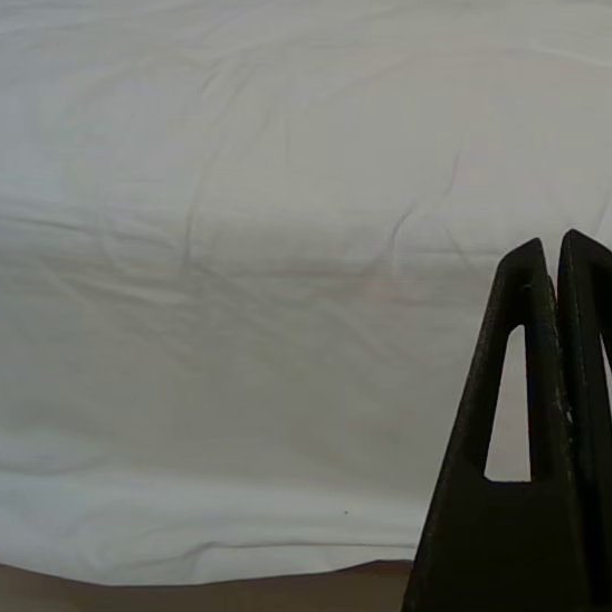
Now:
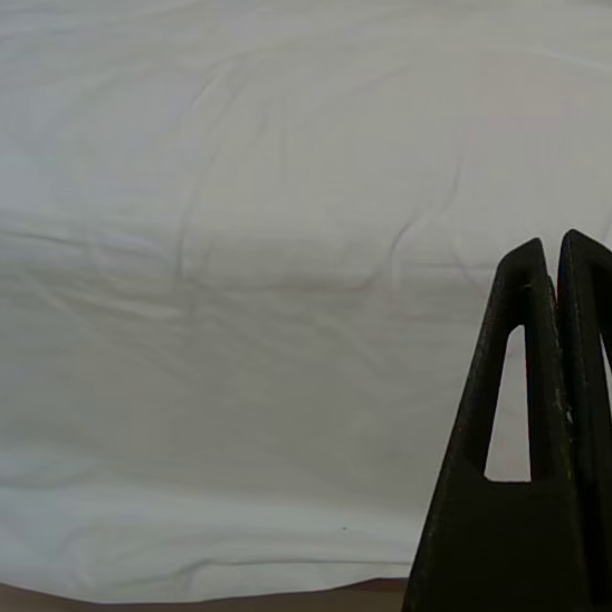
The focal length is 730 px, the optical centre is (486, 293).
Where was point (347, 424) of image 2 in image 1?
[349, 409]
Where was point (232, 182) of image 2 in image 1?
[238, 171]
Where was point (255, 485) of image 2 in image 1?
[258, 469]
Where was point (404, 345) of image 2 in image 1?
[405, 330]
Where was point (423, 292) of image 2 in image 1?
[423, 277]
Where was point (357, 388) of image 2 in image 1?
[359, 372]
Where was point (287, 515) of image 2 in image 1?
[290, 499]
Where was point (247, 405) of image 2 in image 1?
[251, 390]
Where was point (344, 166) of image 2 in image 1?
[346, 156]
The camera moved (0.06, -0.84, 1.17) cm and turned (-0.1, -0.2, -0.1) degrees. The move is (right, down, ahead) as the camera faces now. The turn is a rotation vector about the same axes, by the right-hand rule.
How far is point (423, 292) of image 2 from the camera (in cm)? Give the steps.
Match in image 1: (423, 277)
Lens distortion: small
With the camera's turn undone = (423, 277) rotated by (0.1, 0.2, 0.1) degrees = (426, 276)
Disparity in y = 276 − 292 = -16 px
Pixels from centre = 276 − 293 = -17 px
Depth = (focal length × move down − pixels from centre × move ahead) / disparity = (730 × (-0.84) − (-17) × 1.17) / (-16) = (-613.2 − (-19.89)) / (-16) = -593.31 / (-16) = 37.1 cm
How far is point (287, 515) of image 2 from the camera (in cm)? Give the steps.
Match in image 1: (290, 499)
Lens distortion: small
With the camera's turn undone = (290, 499) rotated by (0.1, 0.2, 0.1) degrees = (292, 497)
Disparity in y = 497 − 515 = -18 px
Pixels from centre = 497 − 293 = 204 px
Depth = (focal length × move down − pixels from centre × move ahead) / disparity = (730 × (-0.84) − 204 × 1.17) / (-18) = (-613.2 − 238.68) / (-18) = -851.88 / (-18) = 47.3 cm
